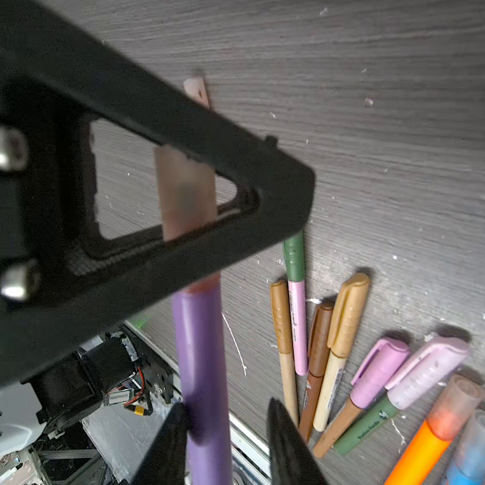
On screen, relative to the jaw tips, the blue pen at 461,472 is lower.
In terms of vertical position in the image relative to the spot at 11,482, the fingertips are further up.
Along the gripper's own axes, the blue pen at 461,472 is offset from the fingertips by 14 cm right, 10 cm down and 3 cm forward.
